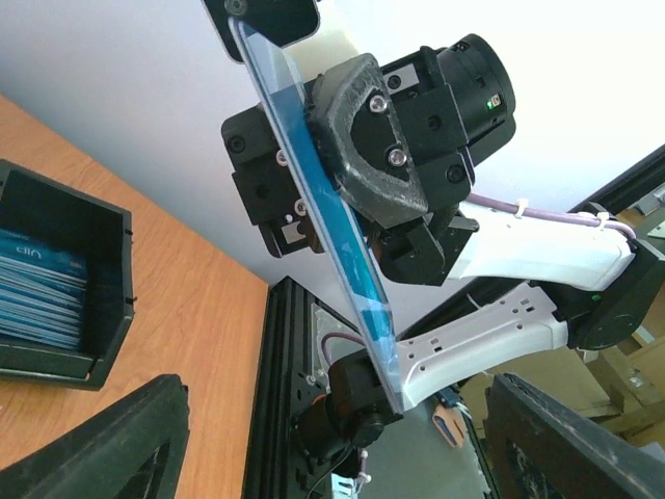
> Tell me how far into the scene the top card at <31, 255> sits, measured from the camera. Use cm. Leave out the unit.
38.3
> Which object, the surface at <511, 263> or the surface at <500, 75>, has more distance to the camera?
surface at <511, 263>
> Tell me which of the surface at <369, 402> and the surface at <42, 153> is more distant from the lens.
surface at <42, 153>
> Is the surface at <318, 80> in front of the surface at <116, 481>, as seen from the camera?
no
